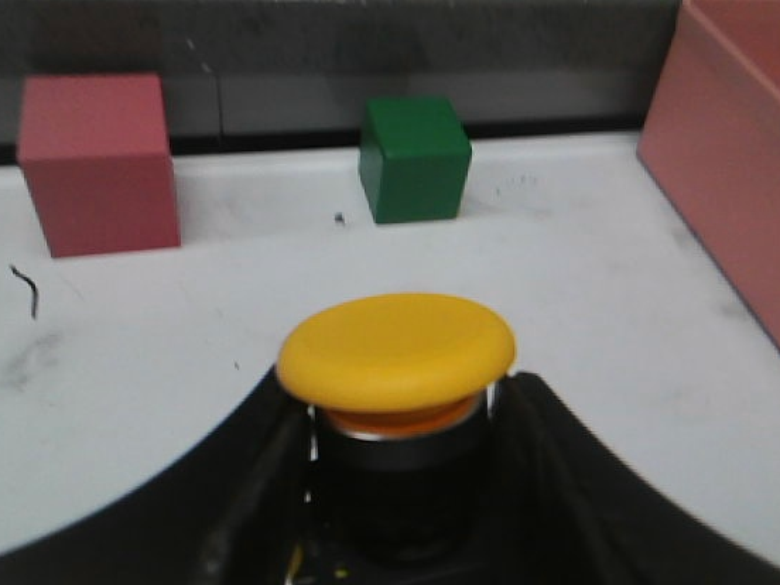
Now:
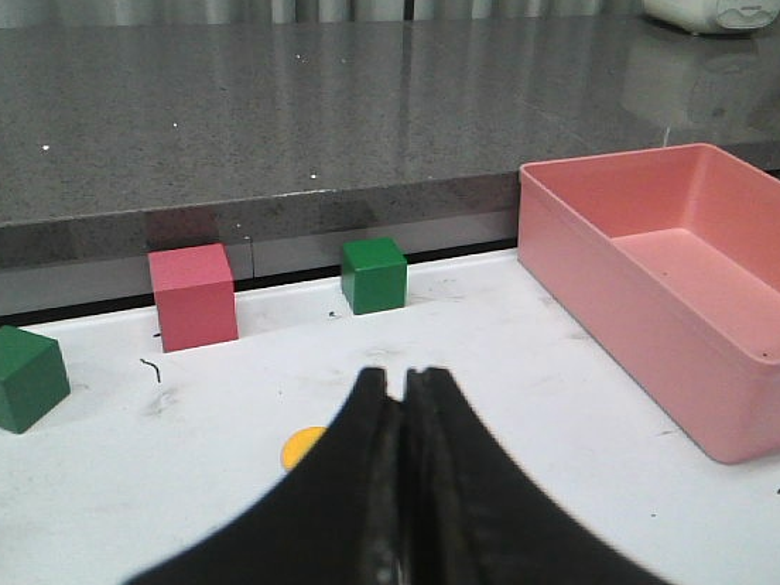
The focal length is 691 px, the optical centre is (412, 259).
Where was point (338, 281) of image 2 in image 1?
[356, 159]
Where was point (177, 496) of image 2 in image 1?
hidden
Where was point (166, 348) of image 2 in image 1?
[54, 251]
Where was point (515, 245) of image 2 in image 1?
[637, 126]
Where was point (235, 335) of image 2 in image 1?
[175, 240]
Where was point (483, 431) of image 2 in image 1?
on the gripper
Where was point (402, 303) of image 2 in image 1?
[453, 212]
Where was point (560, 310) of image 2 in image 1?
[701, 252]
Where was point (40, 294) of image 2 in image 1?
out of view
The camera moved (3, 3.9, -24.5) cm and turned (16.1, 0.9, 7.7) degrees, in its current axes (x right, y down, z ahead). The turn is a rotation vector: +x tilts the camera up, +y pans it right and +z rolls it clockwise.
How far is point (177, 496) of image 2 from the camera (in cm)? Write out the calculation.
Same point in image 1: hidden, so can't triangulate
Estimated depth ≈ 44.0 cm
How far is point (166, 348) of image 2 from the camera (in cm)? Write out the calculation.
Same point in image 1: (54, 251)
Lens distortion: small
Without the rotation = (54, 251) rotated by (-16.1, -0.9, -7.7) degrees = (38, 503)
Shift in y = 503 - 348 = 155 px
Pixels from centre = 503 - 259 = 244 px
Depth = (focal length × move down - pixels from centre × move ahead) / shift = (691 × 3.9 - 244 × (-24.5)) / 155 = (2694.9 - (-5978)) / 155 = 8672.9 / 155 = 56.0 cm
